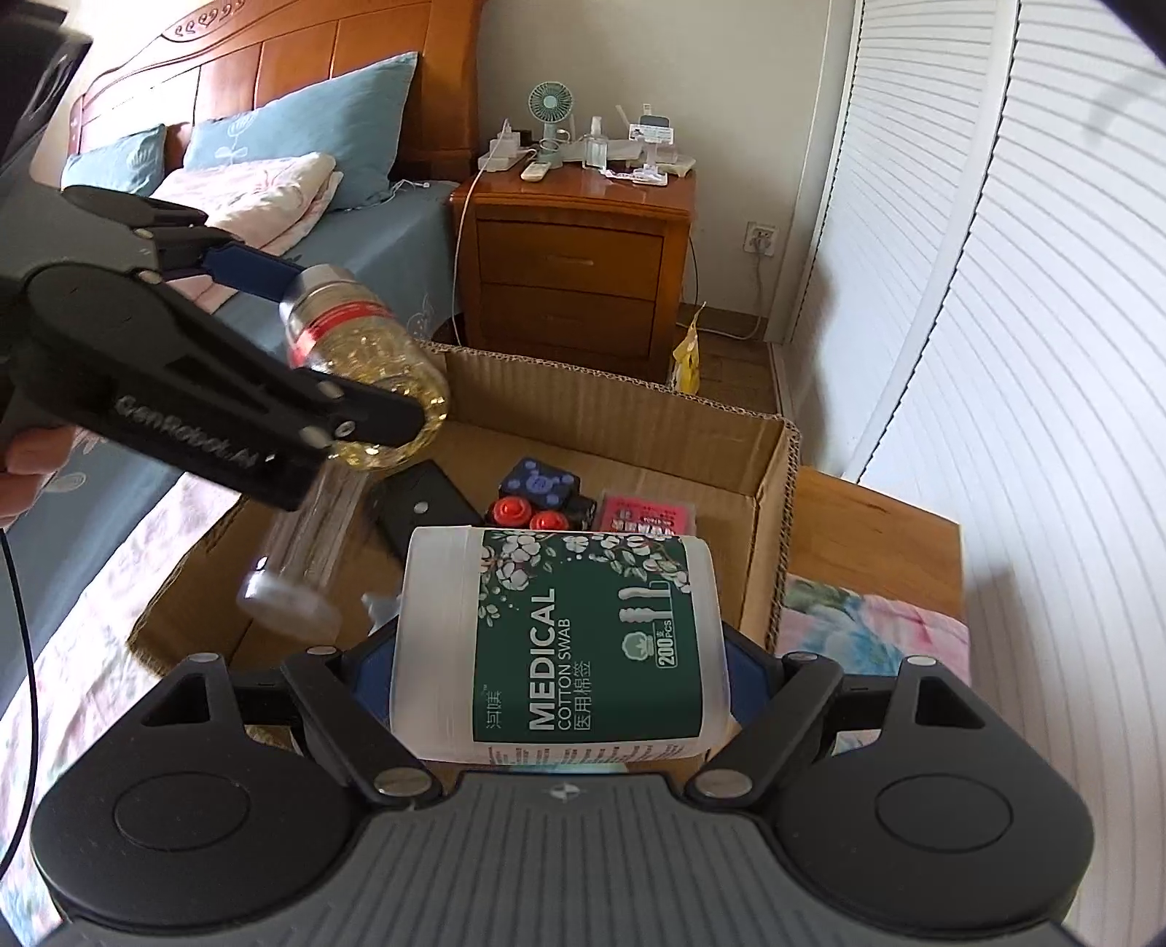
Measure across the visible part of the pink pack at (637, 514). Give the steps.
Real size ≈ 5.4 cm
Endpoints: (597, 512), (694, 519)
Size in the image = √((694 - 597)² + (519 - 512)²) = 97 px
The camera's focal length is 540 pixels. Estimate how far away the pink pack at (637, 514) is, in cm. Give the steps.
Depth = focal length × real size / size in the image = 540 × 5.4 / 97 = 30.1 cm
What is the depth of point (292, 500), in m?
0.108
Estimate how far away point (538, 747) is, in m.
0.105
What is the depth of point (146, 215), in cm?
12.9
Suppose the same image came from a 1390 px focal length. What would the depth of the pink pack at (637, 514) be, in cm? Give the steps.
Depth = focal length × real size / size in the image = 1390 × 5.4 / 97 = 77.4 cm
